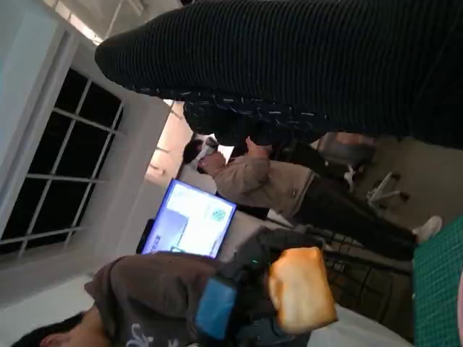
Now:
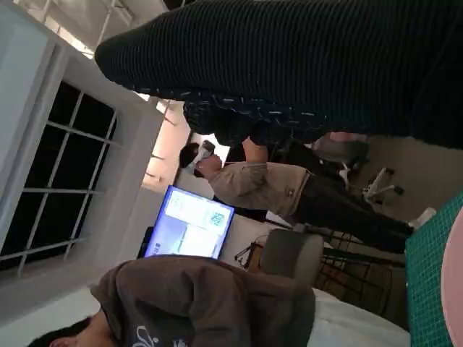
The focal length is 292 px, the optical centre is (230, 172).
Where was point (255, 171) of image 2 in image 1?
[258, 169]
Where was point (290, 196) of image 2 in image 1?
[293, 196]
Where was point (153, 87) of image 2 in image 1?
on the gripper
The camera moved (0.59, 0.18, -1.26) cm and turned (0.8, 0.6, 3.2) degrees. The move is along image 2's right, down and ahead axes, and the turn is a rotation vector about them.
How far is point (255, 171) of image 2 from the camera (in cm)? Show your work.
Same point in image 1: (258, 169)
Lens distortion: small
With the camera's turn undone = (258, 169) rotated by (-0.8, -0.6, -3.2) degrees = (255, 172)
Parallax in y = 172 - 171 = 1 px, too small to triangulate
Depth ~ 131.4 cm
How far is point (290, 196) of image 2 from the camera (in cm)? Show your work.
Same point in image 1: (293, 196)
Lens distortion: small
With the camera's turn undone = (293, 196) rotated by (-0.8, -0.6, -3.2) degrees = (291, 197)
Parallax in x = 291 - 290 = 1 px, too small to triangulate
Depth ~ 139.5 cm
